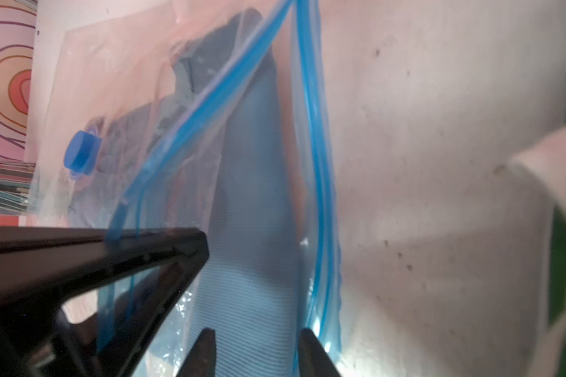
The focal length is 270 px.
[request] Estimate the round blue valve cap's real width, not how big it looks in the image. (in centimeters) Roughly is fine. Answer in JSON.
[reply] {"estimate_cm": 3}
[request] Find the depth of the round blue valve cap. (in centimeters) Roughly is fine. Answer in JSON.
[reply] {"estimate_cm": 23}
